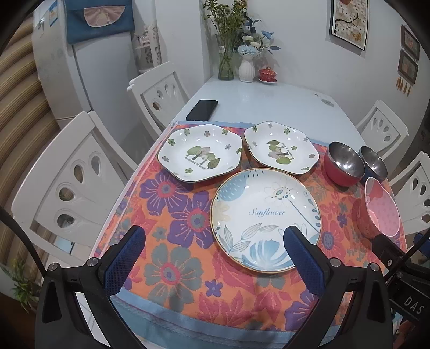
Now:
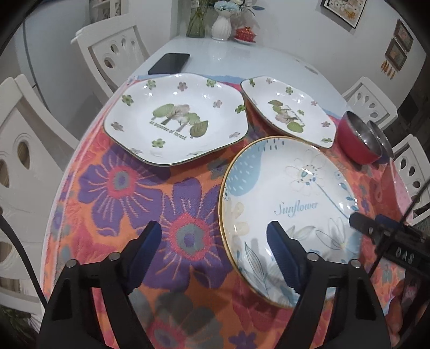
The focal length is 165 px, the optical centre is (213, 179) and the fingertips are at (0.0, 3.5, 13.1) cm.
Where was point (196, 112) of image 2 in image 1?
[213, 152]
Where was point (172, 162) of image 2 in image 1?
[194, 180]
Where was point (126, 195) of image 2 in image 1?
[168, 196]
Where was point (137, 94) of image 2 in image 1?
[177, 138]
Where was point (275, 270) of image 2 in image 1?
[242, 245]
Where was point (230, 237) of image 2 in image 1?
[215, 219]
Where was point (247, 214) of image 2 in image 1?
[230, 211]
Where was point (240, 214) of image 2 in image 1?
[226, 210]
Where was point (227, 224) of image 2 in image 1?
[215, 212]
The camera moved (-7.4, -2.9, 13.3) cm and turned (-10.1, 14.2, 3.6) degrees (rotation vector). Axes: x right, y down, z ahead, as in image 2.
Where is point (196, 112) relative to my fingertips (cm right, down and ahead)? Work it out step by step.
Same point in image 1: (213, 152)
Lens distortion: too large to triangulate
Depth ≈ 23.0 cm
Right of the camera ≈ -2.5 cm
Down from the camera ≈ -9.8 cm
From the fingertips = (right, down, depth) − fingertips = (-2.5, -9.8, 23.0) − (0.0, 3.5, 13.1) = (-2.5, -13.3, 9.9) cm
Would closing now pinch that exact spot? no
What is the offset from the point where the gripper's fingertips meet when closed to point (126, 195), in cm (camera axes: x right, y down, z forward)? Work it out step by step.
Same point in image 1: (168, 196)
Lens distortion: noticeable, but triangulation still works here
Corrected for the turn = (168, 196) rotated by (10.1, -14.2, -3.6) degrees = (120, 171)
Parallax in y = 171 − 195 = -24 px
Pixels from centre = 171 − 179 = -8 px
Depth = (focal length × move down − pixels from centre × move ahead) / parallax = (165 × (-2.9) − (-8) × 13.3) / (-24) = (-478.5 − (-106.4)) / (-24) = -372.1 / (-24) = 15.5 cm
Right of the camera ≈ -9.0 cm
Down from the camera ≈ 1.7 cm
From the fingertips = (right, down, depth) − fingertips = (-9.0, 1.7, 15.5) − (0.0, 3.5, 13.1) = (-9.0, -1.8, 2.4) cm
Would closing now pinch that exact spot? no
